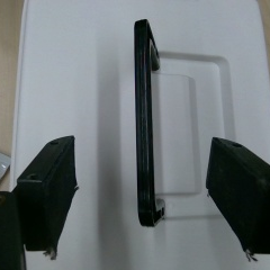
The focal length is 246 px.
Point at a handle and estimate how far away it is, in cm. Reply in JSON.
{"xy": [142, 113], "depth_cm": 12.1}
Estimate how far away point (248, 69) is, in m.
0.17
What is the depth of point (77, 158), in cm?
14.6
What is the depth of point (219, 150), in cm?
9.1
